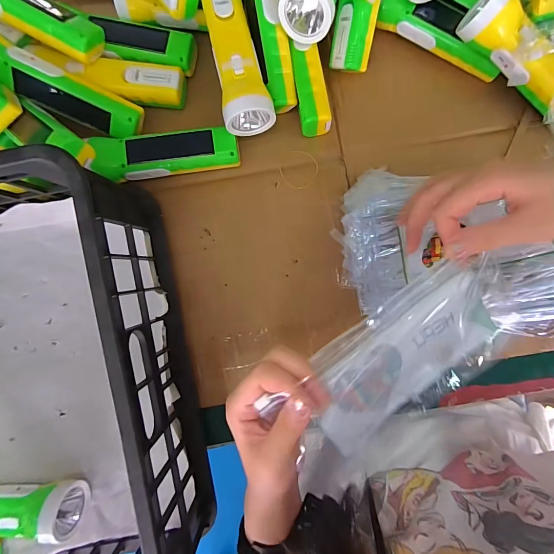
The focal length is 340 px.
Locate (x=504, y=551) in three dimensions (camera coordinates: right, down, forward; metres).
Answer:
(0.159, 0.189, 0.230)

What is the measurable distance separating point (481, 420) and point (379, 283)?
224mm

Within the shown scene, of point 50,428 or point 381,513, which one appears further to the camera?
point 50,428

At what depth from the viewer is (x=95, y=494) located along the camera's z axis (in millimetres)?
400

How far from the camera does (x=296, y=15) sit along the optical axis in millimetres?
321

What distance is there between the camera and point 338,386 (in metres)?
0.258

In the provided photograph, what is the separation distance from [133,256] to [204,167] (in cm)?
13.5

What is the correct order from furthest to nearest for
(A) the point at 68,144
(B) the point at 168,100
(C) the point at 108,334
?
(B) the point at 168,100, (A) the point at 68,144, (C) the point at 108,334

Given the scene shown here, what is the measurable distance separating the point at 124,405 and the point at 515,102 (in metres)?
0.499

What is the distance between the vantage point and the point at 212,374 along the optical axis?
0.392m

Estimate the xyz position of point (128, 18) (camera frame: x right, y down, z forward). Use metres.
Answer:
(-0.168, -0.295, 0.382)

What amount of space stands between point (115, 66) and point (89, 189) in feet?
0.675

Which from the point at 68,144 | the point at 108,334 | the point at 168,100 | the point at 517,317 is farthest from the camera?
the point at 168,100

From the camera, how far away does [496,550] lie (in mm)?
233

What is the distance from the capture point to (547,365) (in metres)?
0.367

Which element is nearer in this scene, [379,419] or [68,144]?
[379,419]

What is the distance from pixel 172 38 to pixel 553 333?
0.537 metres

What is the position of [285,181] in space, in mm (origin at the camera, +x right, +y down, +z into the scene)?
(12, -111, 382)

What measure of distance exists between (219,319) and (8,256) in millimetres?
251

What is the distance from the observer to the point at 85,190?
0.255 metres

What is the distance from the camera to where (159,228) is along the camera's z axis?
38.0 cm

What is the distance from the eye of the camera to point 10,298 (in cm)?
40.2

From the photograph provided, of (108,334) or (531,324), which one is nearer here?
(108,334)
